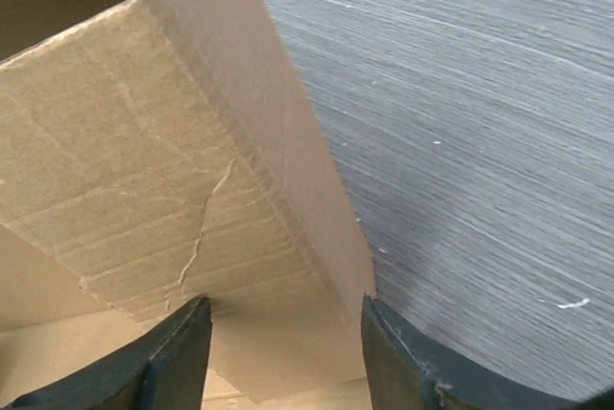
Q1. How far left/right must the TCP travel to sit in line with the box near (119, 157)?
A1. Roughly 3.5 centimeters to the left.

